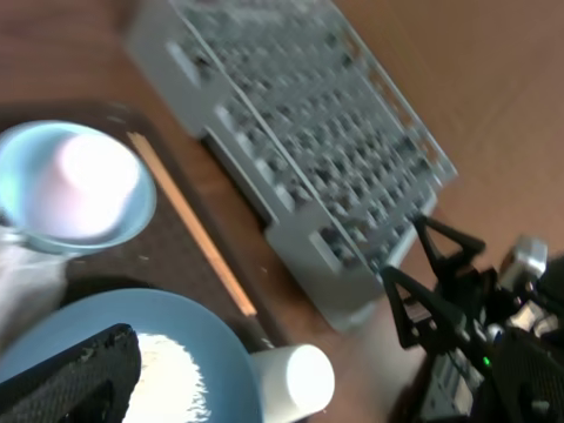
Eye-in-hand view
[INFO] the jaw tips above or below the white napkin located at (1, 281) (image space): below
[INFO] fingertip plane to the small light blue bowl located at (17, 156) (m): 0.214
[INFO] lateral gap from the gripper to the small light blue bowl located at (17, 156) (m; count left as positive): 0.235
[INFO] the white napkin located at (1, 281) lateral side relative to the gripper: left
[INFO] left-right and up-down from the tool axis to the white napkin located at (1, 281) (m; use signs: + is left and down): [0.227, 0.092]
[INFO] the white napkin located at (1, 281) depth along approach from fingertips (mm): 151
